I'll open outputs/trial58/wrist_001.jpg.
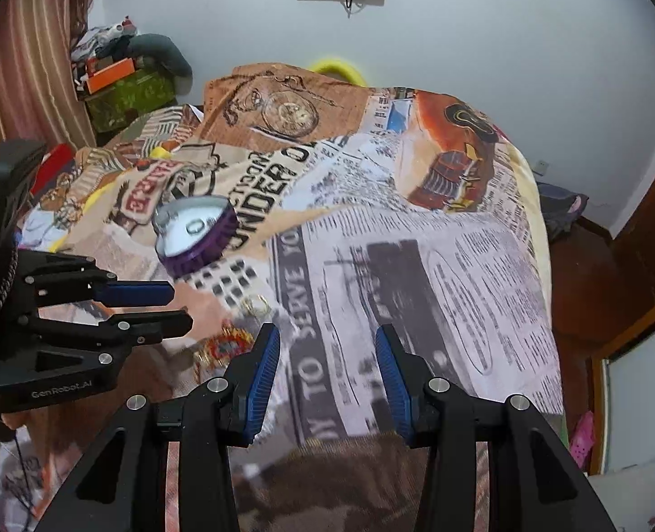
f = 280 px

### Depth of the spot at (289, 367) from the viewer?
Around 0.170 metres.

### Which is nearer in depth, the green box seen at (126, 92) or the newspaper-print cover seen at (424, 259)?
The nearer one is the newspaper-print cover.

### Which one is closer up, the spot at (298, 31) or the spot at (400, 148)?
The nearer one is the spot at (400, 148).

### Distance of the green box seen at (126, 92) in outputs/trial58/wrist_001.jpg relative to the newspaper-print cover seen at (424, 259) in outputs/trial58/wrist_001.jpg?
It comes to 1.657 metres.

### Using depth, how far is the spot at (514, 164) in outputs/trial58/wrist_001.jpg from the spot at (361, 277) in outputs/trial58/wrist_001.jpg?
About 0.482 metres.

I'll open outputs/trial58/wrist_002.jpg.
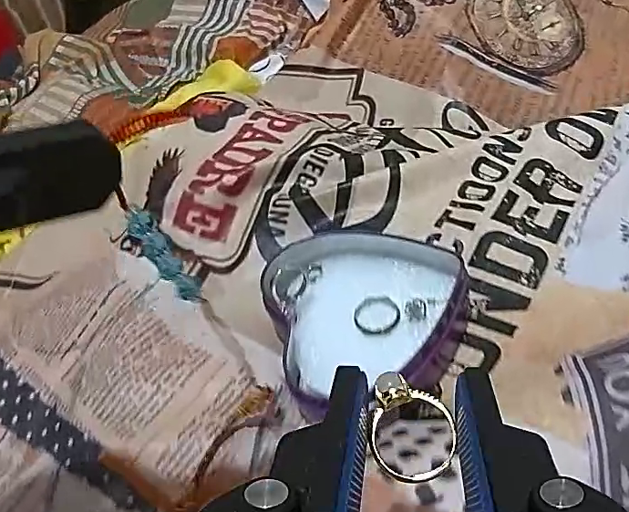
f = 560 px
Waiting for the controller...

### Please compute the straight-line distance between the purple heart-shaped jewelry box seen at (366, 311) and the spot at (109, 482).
0.149 metres or so.

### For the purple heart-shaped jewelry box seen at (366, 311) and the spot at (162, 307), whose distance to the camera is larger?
The spot at (162, 307), it's more distant.

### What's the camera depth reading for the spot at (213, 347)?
It's 0.291 metres away.

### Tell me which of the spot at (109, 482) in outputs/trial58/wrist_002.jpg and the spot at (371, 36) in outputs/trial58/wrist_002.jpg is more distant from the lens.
The spot at (371, 36) in outputs/trial58/wrist_002.jpg is the farther one.

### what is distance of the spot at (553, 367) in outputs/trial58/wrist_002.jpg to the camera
Roughly 0.229 metres.

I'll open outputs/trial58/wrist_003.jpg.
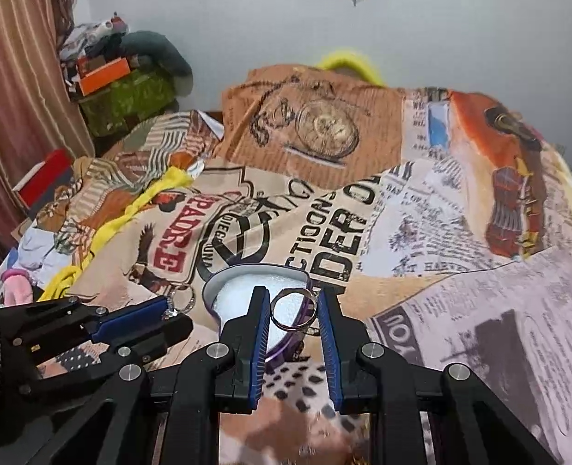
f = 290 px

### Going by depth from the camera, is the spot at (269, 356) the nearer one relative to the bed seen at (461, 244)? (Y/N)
Y

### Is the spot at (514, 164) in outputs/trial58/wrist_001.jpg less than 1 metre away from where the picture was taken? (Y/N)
Y

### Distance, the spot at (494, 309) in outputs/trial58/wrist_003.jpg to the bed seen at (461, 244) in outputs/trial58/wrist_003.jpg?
~0.093 metres

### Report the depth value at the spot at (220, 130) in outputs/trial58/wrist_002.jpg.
About 0.391 metres from the camera.

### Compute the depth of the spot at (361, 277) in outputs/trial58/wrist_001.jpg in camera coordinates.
Somewhere near 0.235 metres.

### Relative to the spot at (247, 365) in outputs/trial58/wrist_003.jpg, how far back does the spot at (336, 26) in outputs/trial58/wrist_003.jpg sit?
Close to 0.949 metres.

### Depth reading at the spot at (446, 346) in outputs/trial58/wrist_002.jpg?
Looks like 0.250 metres.

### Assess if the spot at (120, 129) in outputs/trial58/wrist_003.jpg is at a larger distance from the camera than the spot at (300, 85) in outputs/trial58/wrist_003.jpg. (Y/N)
Y

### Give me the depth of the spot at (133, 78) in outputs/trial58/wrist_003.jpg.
It's roughly 1.196 metres from the lens.

